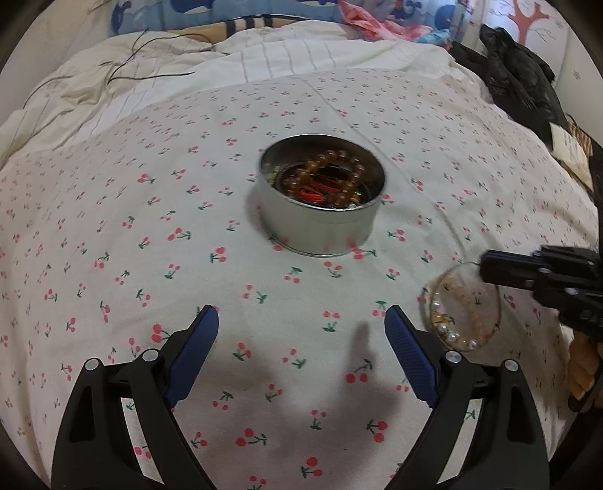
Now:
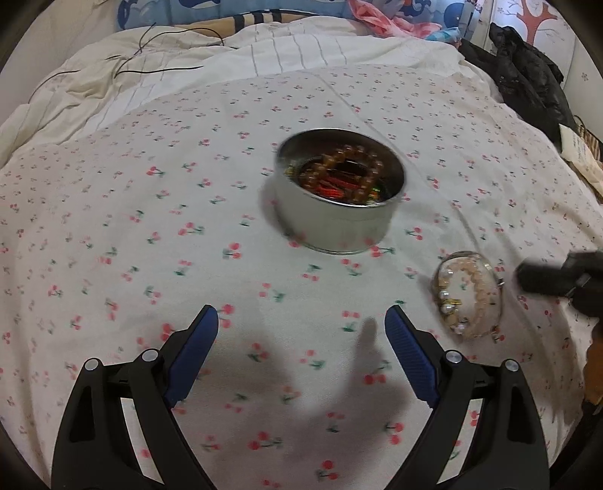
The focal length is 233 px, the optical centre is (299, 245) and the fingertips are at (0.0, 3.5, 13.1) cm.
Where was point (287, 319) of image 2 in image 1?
[270, 320]
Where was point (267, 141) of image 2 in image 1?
[253, 148]
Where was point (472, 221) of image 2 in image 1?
[456, 222]
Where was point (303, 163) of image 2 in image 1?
[286, 168]
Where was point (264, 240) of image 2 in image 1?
[249, 244]
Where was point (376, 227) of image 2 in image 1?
[358, 230]
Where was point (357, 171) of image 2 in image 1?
[339, 176]
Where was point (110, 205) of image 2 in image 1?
[103, 212]
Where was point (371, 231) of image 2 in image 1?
[353, 234]
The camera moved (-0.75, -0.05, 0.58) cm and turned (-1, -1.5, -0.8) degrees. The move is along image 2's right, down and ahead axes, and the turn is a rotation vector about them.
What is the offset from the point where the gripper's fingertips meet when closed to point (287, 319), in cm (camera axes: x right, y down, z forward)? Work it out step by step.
In image 1: (270, 320)
Lens distortion: small
Corrected for the turn = (270, 320) rotated by (1, 1.5, 0.8) degrees = (275, 315)
Shift in x = 275 - 287 = -12 px
Pixels from centre = 275 - 299 = -24 px
Depth = (focal length * move right - pixels from centre * move ahead) / shift = (233 * (-0.75) - (-24) * 0.58) / (-12) = (-174.75 - (-13.92)) / (-12) = -160.83 / (-12) = 13.4 cm
Right of the camera = (x - centre x) * depth / focal length = (287 - 299) * 13.4 / 233 = -0.7 cm
Down from the camera = (y - centre y) * depth / focal length = (319 - 245) * 13.4 / 233 = 4.3 cm
From the fingertips = (right, down, depth) - fingertips = (-0.7, 4.3, 13.4) - (0.0, 3.5, 13.1) = (-0.7, 0.8, 0.3) cm
Between the fingers? maybe
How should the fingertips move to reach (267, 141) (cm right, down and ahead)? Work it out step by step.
In image 1: (253, 148)
Lens distortion: small
Corrected for the turn = (253, 148) rotated by (1, 1.5, 0.8) degrees = (260, 143)
Shift in x = 260 - 267 = -7 px, too small to triangulate
Depth by eye ≈ 23.1 cm
Right of the camera ≈ -3.5 cm
Down from the camera ≈ -11.2 cm
From the fingertips = (right, down, depth) - fingertips = (-3.5, -11.2, 23.1) - (0.0, 3.5, 13.1) = (-3.5, -14.7, 10.0) cm
Between the fingers? no
